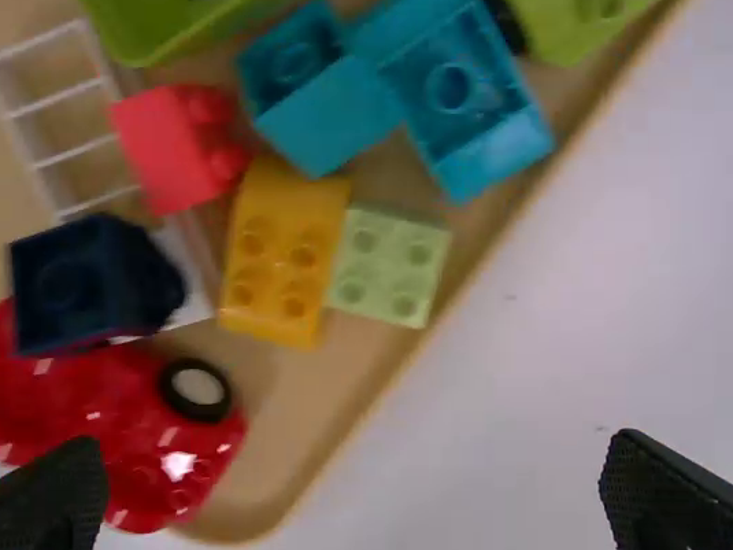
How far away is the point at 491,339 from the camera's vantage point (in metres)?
0.190

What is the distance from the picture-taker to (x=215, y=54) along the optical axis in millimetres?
164

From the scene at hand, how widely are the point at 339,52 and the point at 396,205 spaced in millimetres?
53

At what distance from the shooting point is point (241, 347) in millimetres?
195

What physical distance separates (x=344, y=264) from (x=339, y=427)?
0.072m

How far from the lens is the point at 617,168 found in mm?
169

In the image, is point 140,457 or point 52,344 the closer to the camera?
point 52,344

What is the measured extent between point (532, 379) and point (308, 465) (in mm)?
91

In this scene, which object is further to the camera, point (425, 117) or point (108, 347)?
point (108, 347)

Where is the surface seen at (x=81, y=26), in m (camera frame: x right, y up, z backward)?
(-0.083, 0.072, -0.152)

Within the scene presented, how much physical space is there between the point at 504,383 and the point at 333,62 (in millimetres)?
125

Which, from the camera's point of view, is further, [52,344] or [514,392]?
[514,392]

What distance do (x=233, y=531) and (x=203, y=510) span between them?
0.015 m

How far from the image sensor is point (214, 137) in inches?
6.01

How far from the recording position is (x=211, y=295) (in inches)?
6.94

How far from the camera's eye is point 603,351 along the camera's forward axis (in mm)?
188

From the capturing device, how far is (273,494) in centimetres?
21.5

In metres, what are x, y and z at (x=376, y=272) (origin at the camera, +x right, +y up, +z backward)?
(0.003, 0.001, -0.162)

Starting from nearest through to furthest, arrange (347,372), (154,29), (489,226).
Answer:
1. (154,29)
2. (489,226)
3. (347,372)

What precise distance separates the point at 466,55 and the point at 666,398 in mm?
140

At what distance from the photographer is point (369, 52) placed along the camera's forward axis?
0.464 ft

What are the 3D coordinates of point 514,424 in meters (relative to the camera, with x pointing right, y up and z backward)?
(0.055, -0.056, -0.201)

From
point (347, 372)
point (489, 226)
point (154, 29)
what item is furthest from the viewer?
point (347, 372)
